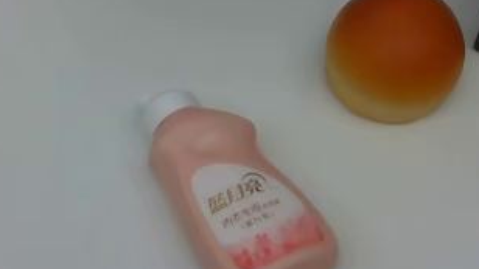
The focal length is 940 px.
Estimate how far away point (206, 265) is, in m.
0.412
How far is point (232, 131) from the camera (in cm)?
44.5
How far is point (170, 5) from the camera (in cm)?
52.4
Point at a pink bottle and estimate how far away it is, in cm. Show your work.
Location: (265, 246)
Opposite edges: (181, 218), (277, 169)
Size in pixels = √((277 − 181)² + (218 − 169)²) = 108 px
Physical size ≈ 4.9 cm
Distance = focal length × physical size / size in pixels = 940 × 4.9 / 108 = 42.6 cm
